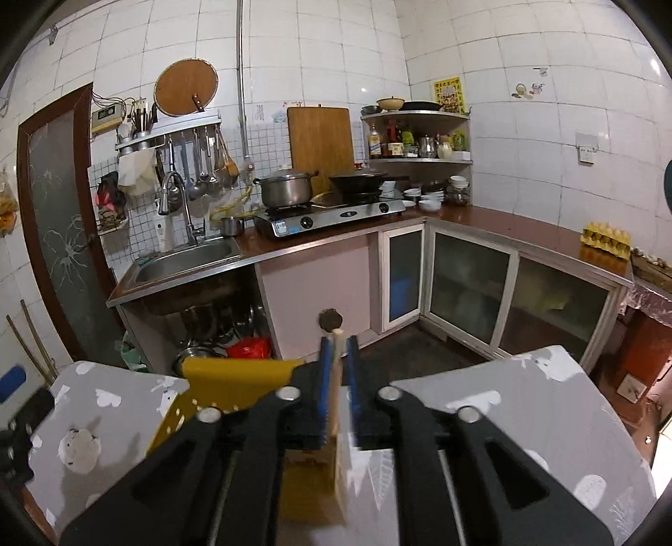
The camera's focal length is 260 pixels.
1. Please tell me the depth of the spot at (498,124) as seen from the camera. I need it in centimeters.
119.2
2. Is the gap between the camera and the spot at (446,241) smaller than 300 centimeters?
Yes.
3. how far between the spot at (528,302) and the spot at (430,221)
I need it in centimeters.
65.9
